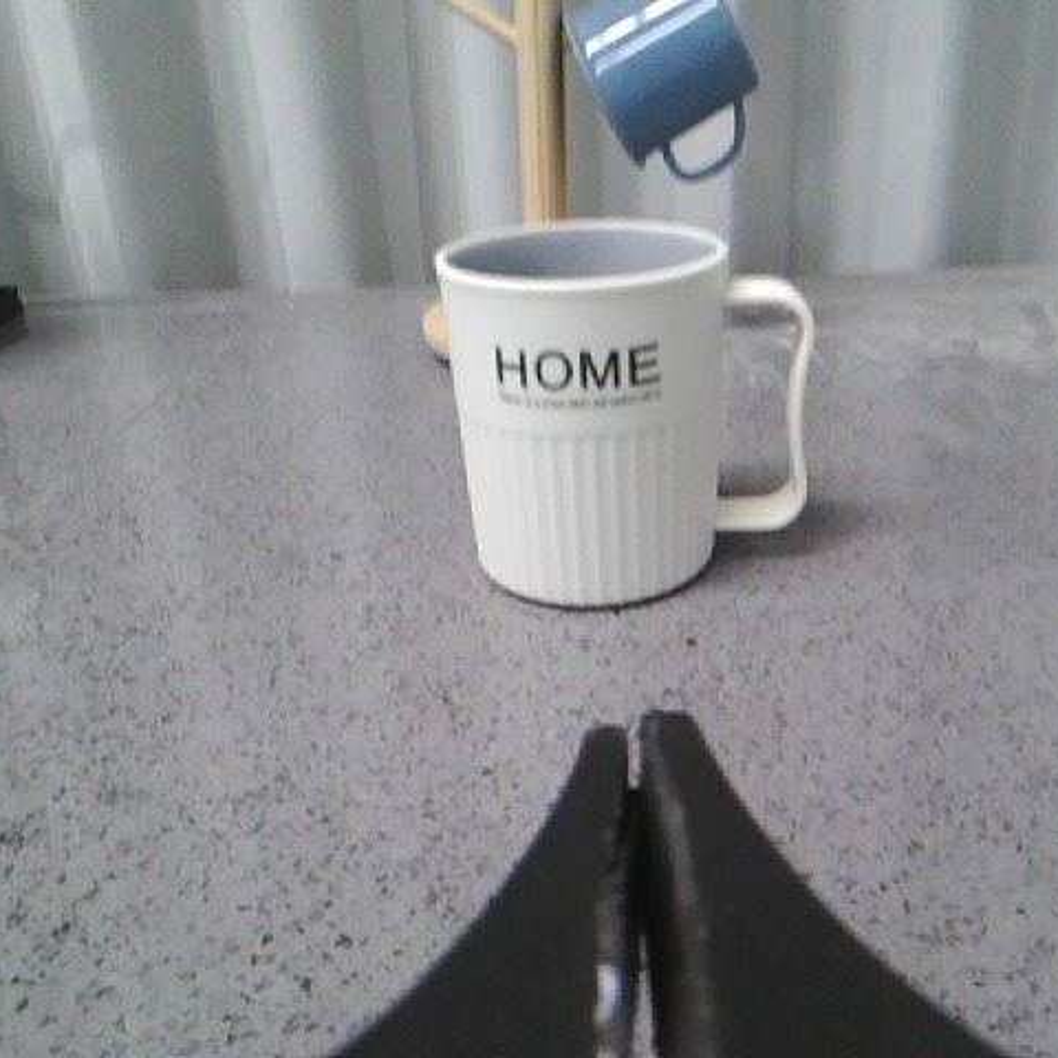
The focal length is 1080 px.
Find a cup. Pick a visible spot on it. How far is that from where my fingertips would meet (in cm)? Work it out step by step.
Where the fingertips would meet: at (643, 799), depth ≈ 11.7 cm
Cup: at (587, 325), depth ≈ 27.4 cm
Forward = object depth - fingertip depth = 27.4 - 11.7 = 15.7 cm
Right of the fingertips ≈ -1.3 cm
Down from the fingertips ≈ -7.8 cm
Total distance = sqrt(forward^2 + right^2 + down^2) = sqrt(15.7^2 + (-1.3)^2 + (-7.8)^2) = 17.6 cm
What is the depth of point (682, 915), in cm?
7.7
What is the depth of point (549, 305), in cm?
27.2
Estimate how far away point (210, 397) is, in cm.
50.3
